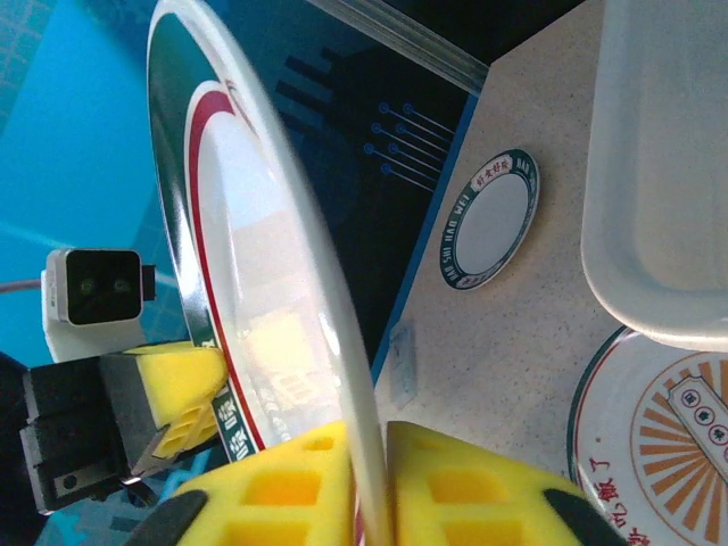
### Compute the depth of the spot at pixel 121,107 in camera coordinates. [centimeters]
Approx. 61.3 centimeters.

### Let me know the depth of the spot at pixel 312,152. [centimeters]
Approx. 70.6 centimeters.

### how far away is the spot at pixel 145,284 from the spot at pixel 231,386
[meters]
Approx. 0.110 meters.

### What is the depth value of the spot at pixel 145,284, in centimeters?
Approx. 27.1 centimeters.

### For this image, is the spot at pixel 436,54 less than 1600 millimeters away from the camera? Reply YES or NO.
YES.

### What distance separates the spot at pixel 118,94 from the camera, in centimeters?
Approx. 61.1 centimeters.

